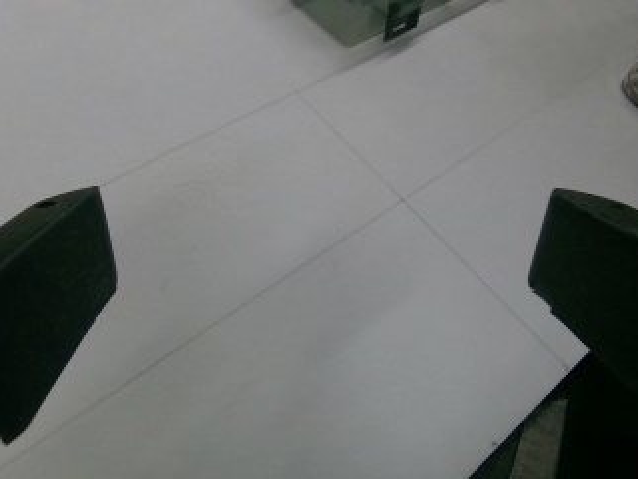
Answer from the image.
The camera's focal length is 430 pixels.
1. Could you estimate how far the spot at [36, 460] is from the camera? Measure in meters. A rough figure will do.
I'd say 0.15m.
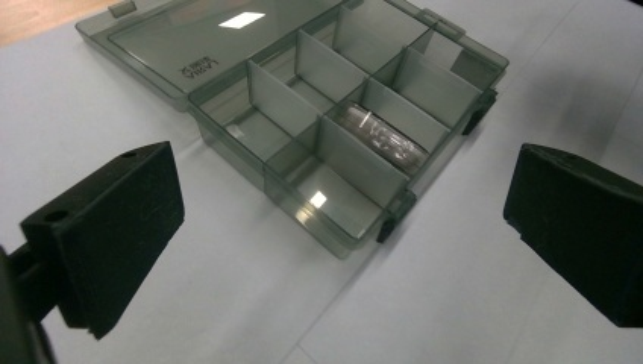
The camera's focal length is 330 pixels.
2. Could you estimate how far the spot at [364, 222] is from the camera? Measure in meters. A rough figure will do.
I'd say 0.21m.
